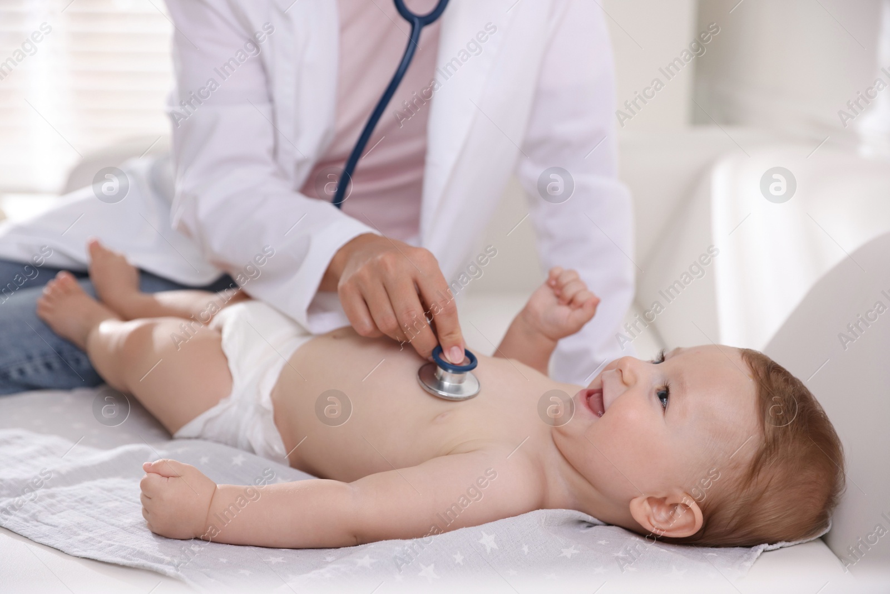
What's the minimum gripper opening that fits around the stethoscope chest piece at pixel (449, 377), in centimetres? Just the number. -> 4.5
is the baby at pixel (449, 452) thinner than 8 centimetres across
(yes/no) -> No.
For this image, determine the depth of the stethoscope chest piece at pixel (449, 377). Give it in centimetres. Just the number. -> 79.3
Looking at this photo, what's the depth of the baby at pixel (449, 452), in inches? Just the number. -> 30.0
